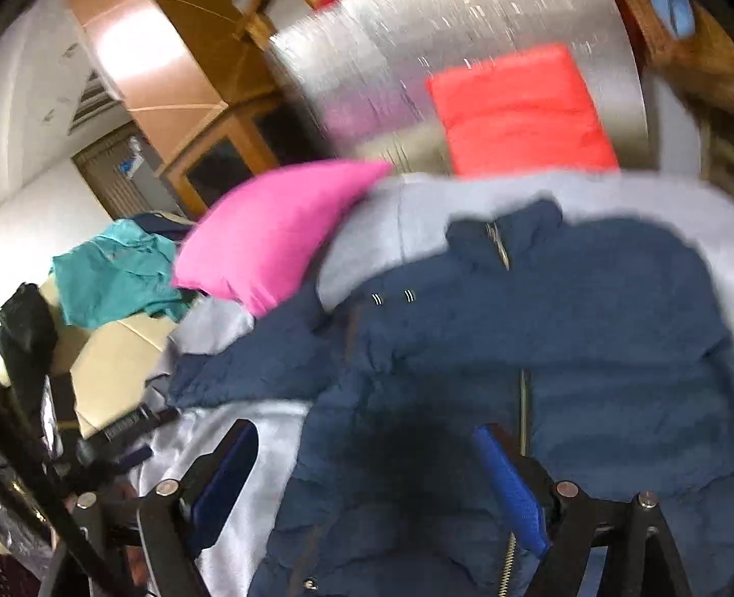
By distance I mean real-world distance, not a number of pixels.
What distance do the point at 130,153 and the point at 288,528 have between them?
14.380 feet

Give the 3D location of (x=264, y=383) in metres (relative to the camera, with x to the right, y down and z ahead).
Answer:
(-0.130, 0.105, 0.373)

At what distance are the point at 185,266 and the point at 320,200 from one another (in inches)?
12.53

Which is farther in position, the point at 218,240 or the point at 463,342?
the point at 218,240

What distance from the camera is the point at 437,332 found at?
0.348 m

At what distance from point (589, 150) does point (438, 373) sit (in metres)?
0.605

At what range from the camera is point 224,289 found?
51.8 centimetres

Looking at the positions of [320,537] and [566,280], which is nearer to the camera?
[320,537]

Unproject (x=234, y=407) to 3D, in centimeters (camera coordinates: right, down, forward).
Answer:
(-20.2, 16.2, 42.8)

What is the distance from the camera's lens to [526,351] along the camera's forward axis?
27.6cm

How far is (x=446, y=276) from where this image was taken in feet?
1.338

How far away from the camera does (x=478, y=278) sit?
378 millimetres

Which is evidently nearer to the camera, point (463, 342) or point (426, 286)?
point (463, 342)

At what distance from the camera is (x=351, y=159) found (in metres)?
0.962

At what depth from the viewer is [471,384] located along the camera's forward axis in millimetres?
281

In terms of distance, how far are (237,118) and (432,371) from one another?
82.9 cm

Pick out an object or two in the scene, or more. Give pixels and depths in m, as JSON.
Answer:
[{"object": "navy puffer jacket", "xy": [537, 385], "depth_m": 0.244}, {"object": "pale grey sheet", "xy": [409, 216], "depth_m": 0.543}]

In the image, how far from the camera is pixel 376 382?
33.2 cm
